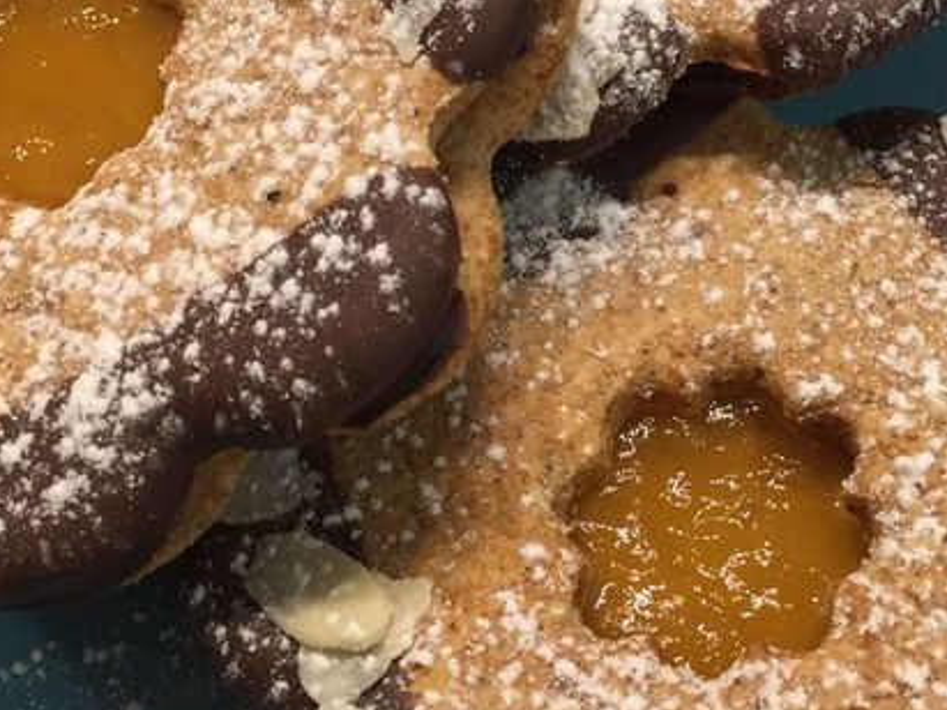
1. Tell me if the cookie cut-out hole near column 717, row 529 would slide into a 4 cm opening without touching the sides.
yes
2. Along the viewing direction, how far away is the linzer cookie near column 65, row 123? (in cm) A rough figure will do.
21
